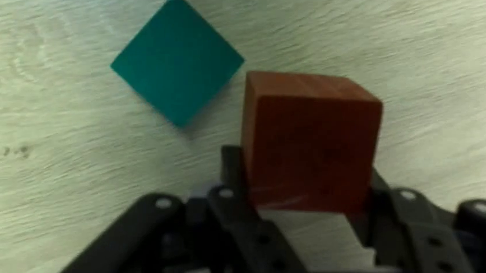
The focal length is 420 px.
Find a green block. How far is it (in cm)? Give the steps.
Pixel: (177, 63)
Opposite edges: (142, 28), (213, 96)
Apparent size = √((213 − 142)² + (96 − 28)²) = 98 px
Physical size ≈ 5.1 cm
Distance = focal length × physical size / apparent size = 420 × 5.1 / 98 = 21.9 cm
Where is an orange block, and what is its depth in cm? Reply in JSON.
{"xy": [310, 113], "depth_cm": 13.4}
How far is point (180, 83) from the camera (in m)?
0.223
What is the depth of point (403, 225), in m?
0.107
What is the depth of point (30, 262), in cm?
29.7
